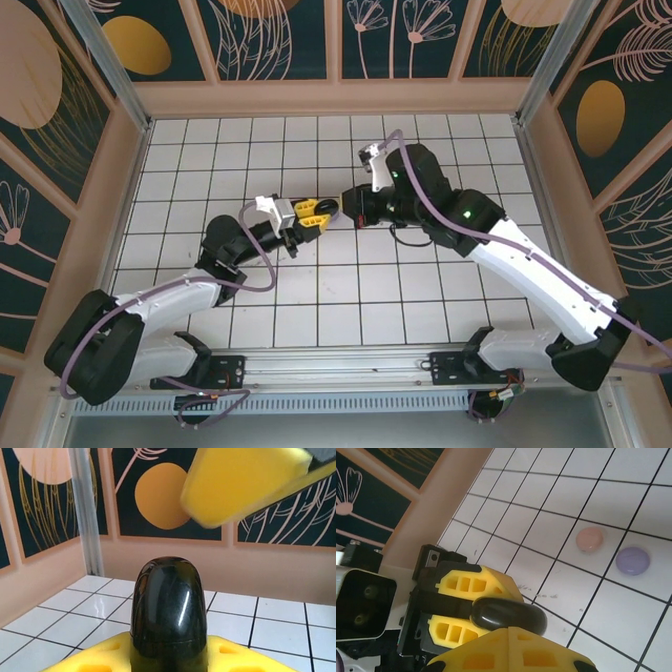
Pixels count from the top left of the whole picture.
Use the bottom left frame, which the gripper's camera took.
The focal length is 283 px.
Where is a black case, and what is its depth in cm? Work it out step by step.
Position in the image: (168, 632)
Edges: (130, 636), (207, 636)
Span in the image = 207 - 130 = 77 px
Real span ~ 1.9 cm
Distance = focal length * real span / span in the image = 283 * 1.9 / 77 = 7.0 cm
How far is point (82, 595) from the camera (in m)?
0.72
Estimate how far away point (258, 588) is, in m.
0.74
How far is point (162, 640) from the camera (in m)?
0.07
